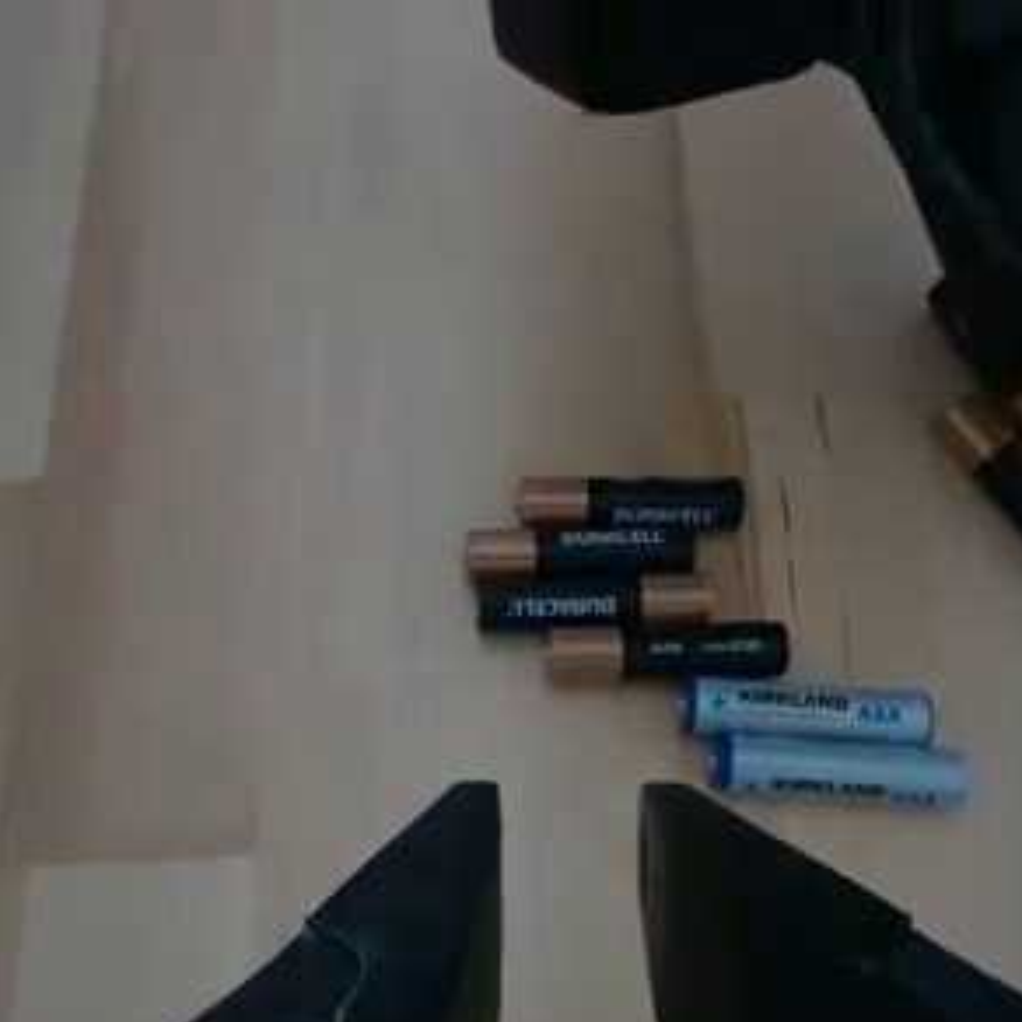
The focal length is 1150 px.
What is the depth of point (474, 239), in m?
0.254
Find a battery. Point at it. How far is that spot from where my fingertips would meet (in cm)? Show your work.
Where the fingertips would meet: pixel (560, 833), depth ≈ 10.9 cm
Battery: pixel (803, 712), depth ≈ 19.9 cm
Forward = object depth - fingertip depth = 19.9 - 10.9 = 9.0 cm
Right of the fingertips ≈ 5.1 cm
Down from the fingertips ≈ -0.6 cm
Distance = sqrt(forward^2 + right^2 + down^2) = sqrt(9.0^2 + 5.1^2 + (-0.6)^2) = 10.4 cm
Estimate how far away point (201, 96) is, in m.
0.273
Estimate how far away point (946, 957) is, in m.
0.071
